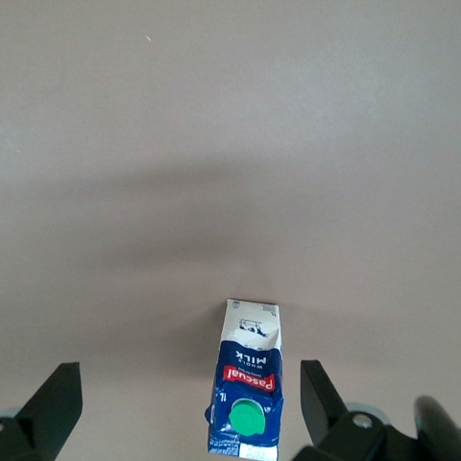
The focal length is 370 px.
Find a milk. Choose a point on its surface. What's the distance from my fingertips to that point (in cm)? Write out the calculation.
Where the fingertips would meet: pixel (190, 367), depth ≈ 16.4 cm
Milk: pixel (247, 390), depth ≈ 37.3 cm
Forward = object depth - fingertip depth = 37.3 - 16.4 = 20.9 cm
Right of the fingertips ≈ 4.3 cm
Down from the fingertips ≈ 10.0 cm
Distance = sqrt(forward^2 + right^2 + down^2) = sqrt(20.9^2 + 4.3^2 + 10.0^2) = 23.6 cm
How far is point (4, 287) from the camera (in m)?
0.574
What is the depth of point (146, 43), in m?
0.469
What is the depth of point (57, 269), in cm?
55.8
